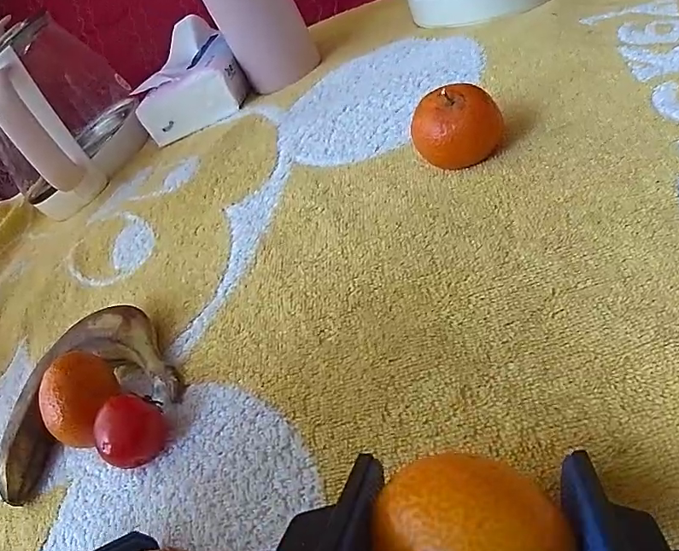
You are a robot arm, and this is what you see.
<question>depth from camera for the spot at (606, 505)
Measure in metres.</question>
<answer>Roughly 0.082 m.</answer>
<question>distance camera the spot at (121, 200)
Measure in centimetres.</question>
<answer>Roughly 39.9 cm.</answer>
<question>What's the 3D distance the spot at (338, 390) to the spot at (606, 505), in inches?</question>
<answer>Roughly 4.0 in.</answer>
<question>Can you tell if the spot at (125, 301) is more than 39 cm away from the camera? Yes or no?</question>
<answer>No.</answer>
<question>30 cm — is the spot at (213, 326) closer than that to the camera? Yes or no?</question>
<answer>Yes.</answer>
